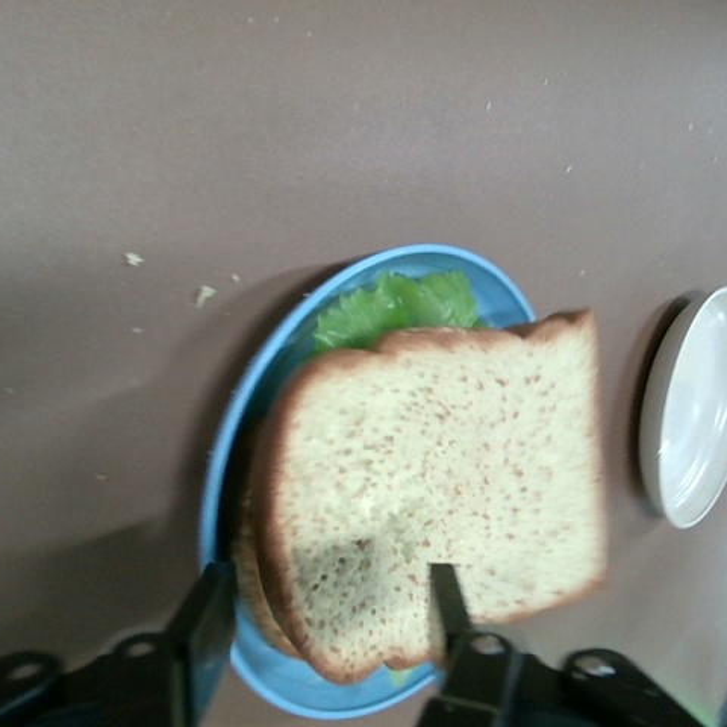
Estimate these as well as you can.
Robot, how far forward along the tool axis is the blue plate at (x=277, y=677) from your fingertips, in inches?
2.2
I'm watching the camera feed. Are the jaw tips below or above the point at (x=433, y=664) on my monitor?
above
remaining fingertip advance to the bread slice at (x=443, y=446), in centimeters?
4.0
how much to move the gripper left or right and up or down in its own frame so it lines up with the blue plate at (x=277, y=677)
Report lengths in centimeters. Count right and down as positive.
(-2.5, 6.2)
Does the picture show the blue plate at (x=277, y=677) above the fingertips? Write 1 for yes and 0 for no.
0
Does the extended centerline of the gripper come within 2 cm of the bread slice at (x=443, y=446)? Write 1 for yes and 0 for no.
0
